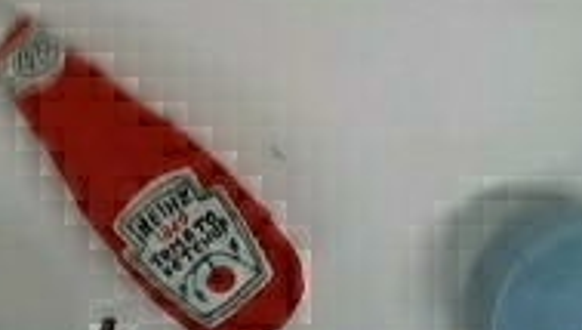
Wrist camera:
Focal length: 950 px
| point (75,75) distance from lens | 0.427 metres |
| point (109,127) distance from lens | 0.426 metres |
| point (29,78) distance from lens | 0.426 metres |
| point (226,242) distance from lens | 0.425 metres |
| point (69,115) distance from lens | 0.426 metres |
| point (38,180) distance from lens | 0.447 metres |
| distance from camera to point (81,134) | 0.426 metres |
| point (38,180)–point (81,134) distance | 0.040 metres |
